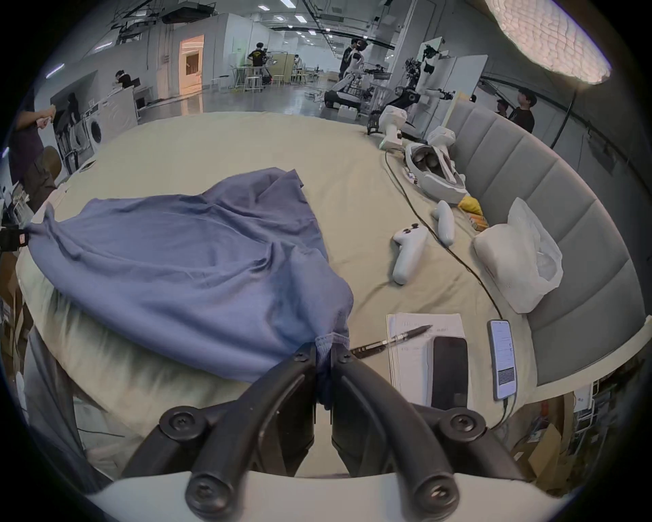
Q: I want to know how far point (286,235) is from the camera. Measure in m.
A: 0.30 metres
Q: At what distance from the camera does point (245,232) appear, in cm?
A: 28 centimetres
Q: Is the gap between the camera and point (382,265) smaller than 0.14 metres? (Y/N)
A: N
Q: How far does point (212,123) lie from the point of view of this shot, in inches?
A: 23 inches
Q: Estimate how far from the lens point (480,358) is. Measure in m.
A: 0.23 metres
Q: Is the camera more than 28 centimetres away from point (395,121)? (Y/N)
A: Y
